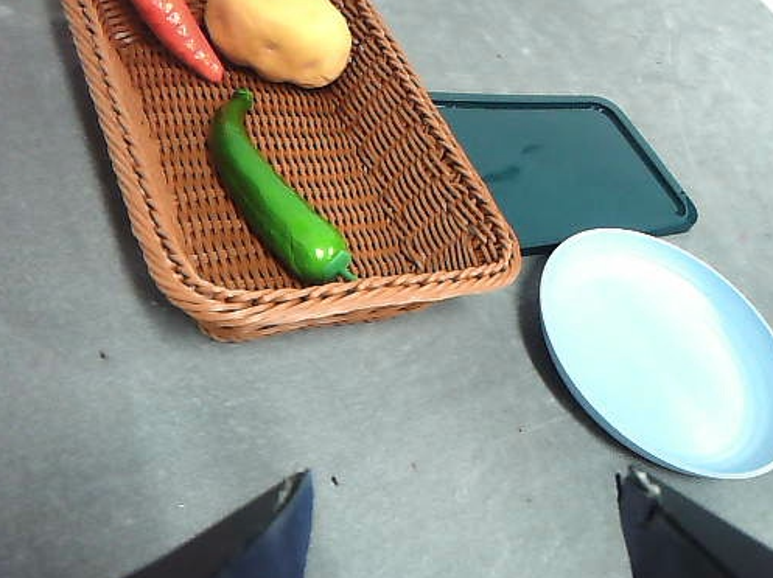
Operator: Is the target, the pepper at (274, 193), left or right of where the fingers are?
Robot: Left.
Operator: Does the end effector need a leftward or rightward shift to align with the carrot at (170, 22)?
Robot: Left.
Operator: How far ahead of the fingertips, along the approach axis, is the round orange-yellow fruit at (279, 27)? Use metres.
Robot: 0.364 metres.
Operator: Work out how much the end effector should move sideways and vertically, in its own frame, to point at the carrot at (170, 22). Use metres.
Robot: Left by 0.178 metres; up by 0.106 metres.
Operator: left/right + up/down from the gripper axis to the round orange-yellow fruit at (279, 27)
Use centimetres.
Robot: Left by 11.7 centimetres; up by 10.5 centimetres.
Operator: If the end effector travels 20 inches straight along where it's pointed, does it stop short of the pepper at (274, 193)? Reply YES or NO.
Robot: NO.
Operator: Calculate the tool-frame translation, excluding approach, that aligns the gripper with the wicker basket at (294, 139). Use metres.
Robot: Left by 0.112 metres; up by 0.039 metres.
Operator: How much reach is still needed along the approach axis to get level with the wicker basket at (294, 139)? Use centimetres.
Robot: 35.9 centimetres.
